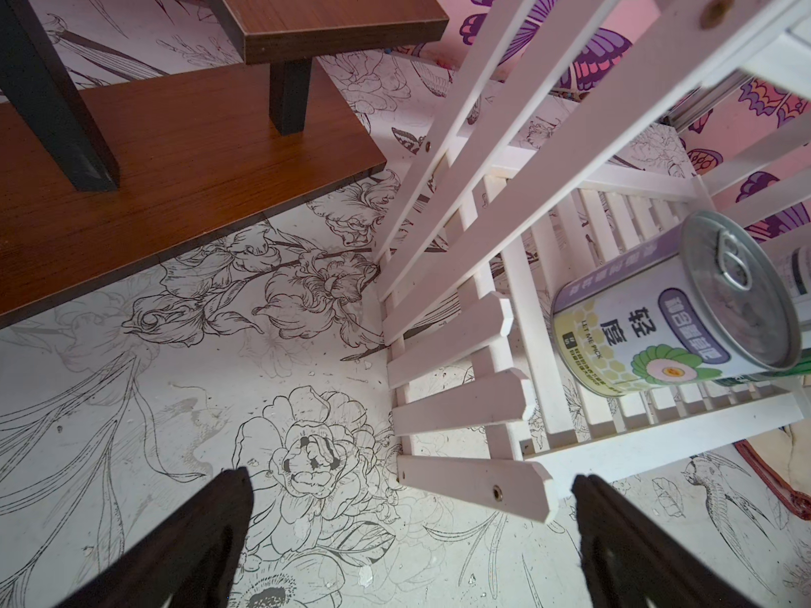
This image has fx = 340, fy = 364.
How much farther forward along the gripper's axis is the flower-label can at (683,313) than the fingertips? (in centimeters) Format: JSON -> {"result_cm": 6.6}
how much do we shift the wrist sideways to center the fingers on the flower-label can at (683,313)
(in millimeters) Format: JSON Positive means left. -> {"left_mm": -117}
